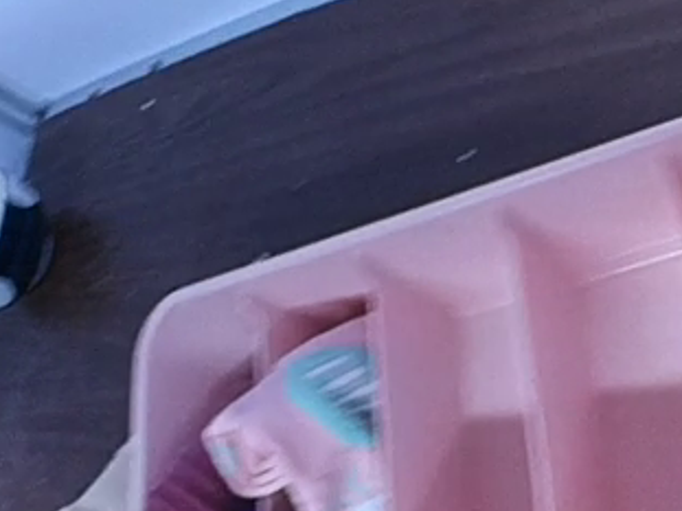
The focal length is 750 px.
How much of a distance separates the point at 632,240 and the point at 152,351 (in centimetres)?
21.7

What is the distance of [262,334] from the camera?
0.331 m

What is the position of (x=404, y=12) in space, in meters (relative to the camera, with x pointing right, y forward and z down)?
(0.036, 0.428, -0.145)

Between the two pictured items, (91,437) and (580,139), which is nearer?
(580,139)

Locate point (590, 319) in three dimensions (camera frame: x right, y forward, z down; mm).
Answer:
(103, 297, 27)

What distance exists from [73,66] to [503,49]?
448mm

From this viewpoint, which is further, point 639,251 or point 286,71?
point 286,71

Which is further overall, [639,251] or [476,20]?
[476,20]

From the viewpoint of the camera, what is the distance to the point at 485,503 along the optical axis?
302mm

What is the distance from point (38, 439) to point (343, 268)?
366mm

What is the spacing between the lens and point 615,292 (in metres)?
0.293

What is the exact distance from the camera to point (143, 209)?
532 millimetres

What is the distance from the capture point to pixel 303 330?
32.7cm

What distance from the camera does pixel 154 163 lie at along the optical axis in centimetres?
54.0

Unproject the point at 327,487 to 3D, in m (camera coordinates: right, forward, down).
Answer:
(-0.006, 0.260, 0.083)

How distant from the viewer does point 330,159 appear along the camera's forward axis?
1.390 feet

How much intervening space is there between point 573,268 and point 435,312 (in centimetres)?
6.3

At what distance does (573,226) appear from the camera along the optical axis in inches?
10.35

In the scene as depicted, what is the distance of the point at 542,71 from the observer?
352 millimetres

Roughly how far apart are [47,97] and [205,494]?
0.558m

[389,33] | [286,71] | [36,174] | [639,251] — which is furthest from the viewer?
[36,174]

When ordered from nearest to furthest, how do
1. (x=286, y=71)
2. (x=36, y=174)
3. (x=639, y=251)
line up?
(x=639, y=251), (x=286, y=71), (x=36, y=174)

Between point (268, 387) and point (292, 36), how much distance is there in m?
0.295
